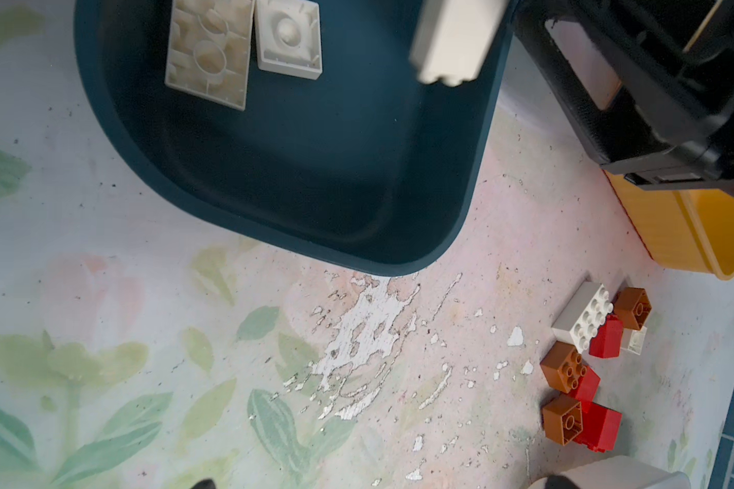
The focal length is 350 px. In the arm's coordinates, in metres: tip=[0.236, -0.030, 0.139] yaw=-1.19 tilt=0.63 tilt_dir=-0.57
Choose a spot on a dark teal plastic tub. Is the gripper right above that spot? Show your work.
Dark teal plastic tub: pixel (339, 173)
Going straight down, the gripper lands at: (270, 354)
Gap right in the picture ≈ 0.043 m
Gap up in the picture ≈ 0.100 m
Picture right, in the arm's axes = (cos(yaw), sin(yaw)) = (cos(-1.19), sin(-1.19)) = (0.372, -0.928)
Picture up, in the arm's axes = (-sin(yaw), cos(yaw)) = (0.928, 0.372)
Move = gap right × picture right + gap up × picture up = 0.043 × (0.372, -0.928) + 0.100 × (0.928, 0.372) = (0.109, -0.003) m
New position = tip + move = (0.236, -0.030) + (0.109, -0.003) = (0.345, -0.033) m
Length of the move = √(0.109² + (-0.003)²) = 0.109 m
Lined up (within 0.02 m)? 0.109 ≥ 0.02, so no
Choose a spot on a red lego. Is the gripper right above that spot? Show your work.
Red lego: pixel (604, 348)
Going straight down, the gripper lands at: (270, 354)
Gap right in the picture ≈ 0.333 m
Gap up in the picture ≈ -0.044 m
Picture right, in the arm's axes = (cos(yaw), sin(yaw)) = (cos(-1.19), sin(-1.19)) = (0.372, -0.928)
Picture up, in the arm's axes = (-sin(yaw), cos(yaw)) = (0.928, 0.372)
Move = gap right × picture right + gap up × picture up = 0.333 × (0.372, -0.928) + (-0.044) × (0.928, 0.372) = (0.083, -0.325) m
New position = tip + move = (0.236, -0.030) + (0.083, -0.325) = (0.319, -0.355) m
Length of the move = √(0.083² + (-0.325)²) = 0.335 m
Lined up (within 0.02 m)? 0.335 ≥ 0.02, so no
